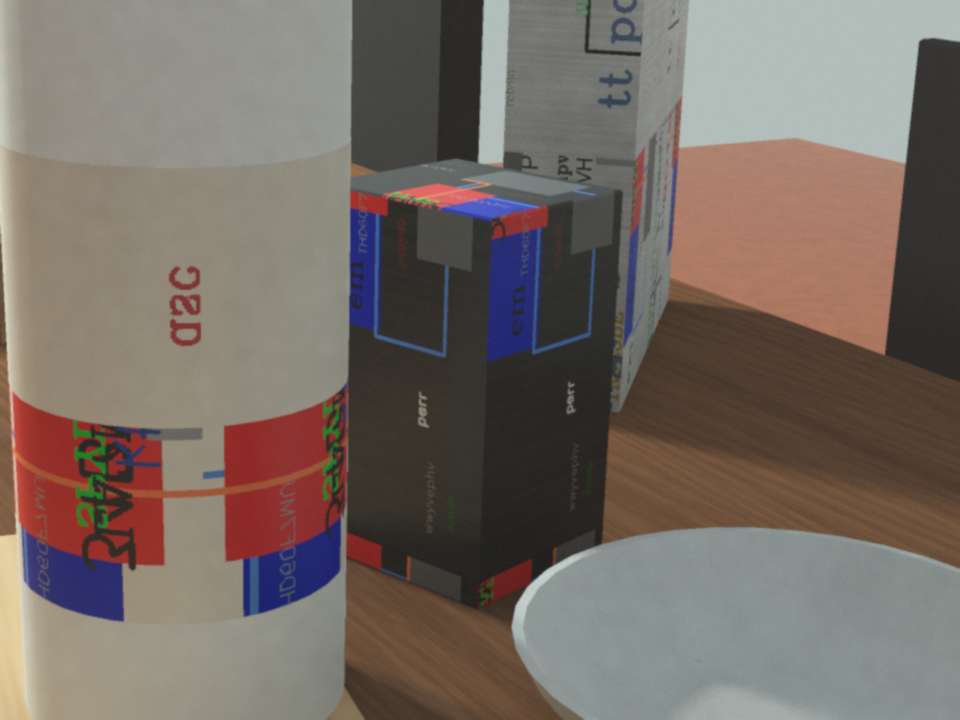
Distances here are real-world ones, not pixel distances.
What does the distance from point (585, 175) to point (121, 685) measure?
1.102 ft

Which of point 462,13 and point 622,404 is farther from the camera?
point 462,13

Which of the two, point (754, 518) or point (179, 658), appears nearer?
point (179, 658)

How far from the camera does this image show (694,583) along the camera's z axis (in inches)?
19.93

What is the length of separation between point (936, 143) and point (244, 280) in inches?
80.52

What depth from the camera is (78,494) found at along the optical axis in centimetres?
41.3

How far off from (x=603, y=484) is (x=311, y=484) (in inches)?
6.43

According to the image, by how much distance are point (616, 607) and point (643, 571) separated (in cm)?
1.7

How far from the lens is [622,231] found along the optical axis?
0.69 meters

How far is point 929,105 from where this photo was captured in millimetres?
2309

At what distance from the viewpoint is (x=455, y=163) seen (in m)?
0.57

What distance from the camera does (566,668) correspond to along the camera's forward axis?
1.503ft

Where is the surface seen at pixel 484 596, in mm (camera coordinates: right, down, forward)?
(1, 74, 529)

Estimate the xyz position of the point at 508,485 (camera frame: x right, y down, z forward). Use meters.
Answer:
(0.009, 0.039, 0.526)

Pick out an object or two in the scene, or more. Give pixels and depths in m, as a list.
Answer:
- box (478,373): 0.507 m

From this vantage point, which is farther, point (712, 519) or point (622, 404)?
point (622, 404)

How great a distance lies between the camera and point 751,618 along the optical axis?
503mm

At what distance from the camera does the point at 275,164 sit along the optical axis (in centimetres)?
39.6
